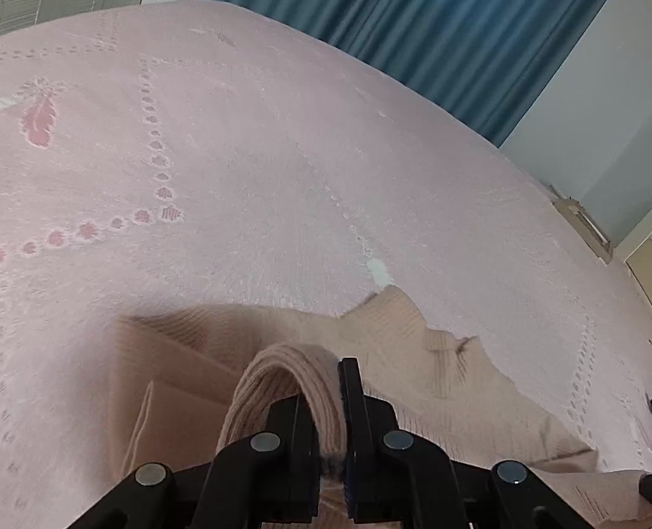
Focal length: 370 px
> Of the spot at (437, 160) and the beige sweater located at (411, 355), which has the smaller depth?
The beige sweater located at (411, 355)
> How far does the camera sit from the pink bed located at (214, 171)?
About 33.1 centimeters
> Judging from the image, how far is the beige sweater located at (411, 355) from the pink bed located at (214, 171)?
About 23.9 centimeters
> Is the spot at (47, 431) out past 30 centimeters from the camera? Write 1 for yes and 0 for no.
0
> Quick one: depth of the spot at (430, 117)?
About 101.3 centimeters
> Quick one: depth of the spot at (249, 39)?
About 76.7 centimeters
